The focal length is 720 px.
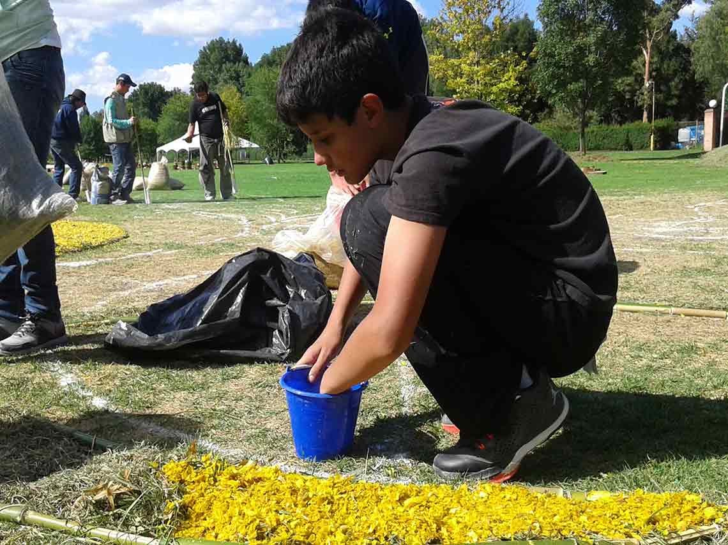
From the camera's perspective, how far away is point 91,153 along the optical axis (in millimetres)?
59656

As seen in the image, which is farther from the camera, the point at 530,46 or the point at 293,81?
the point at 530,46

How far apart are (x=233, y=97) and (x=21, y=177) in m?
64.9

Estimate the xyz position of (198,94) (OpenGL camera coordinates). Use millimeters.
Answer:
(-2806, 3011, -12164)

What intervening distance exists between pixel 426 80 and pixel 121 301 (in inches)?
90.7

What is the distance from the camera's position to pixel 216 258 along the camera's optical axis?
5930 millimetres

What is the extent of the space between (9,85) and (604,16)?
39.6m

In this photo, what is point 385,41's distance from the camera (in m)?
2.02

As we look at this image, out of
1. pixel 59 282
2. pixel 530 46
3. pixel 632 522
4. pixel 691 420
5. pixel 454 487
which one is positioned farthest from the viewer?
pixel 530 46

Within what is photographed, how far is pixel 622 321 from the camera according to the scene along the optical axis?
12.4 feet

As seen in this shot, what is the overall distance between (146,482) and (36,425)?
0.81 meters

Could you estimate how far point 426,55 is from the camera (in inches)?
138

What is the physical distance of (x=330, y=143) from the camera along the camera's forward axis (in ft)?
6.47

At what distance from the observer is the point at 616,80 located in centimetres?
3825

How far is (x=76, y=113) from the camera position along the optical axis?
11539mm

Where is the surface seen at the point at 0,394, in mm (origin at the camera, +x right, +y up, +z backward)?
(-1400, -472, -2771)

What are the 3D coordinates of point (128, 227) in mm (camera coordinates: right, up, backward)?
(-2748, 526, -8391)

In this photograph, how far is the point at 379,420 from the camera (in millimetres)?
2641

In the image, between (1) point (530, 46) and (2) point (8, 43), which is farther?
(1) point (530, 46)

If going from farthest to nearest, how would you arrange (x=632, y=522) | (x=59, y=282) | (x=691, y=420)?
1. (x=59, y=282)
2. (x=691, y=420)
3. (x=632, y=522)

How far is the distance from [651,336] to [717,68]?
4798 centimetres

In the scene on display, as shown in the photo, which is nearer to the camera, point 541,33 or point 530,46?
point 541,33

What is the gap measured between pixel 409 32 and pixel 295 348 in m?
1.60
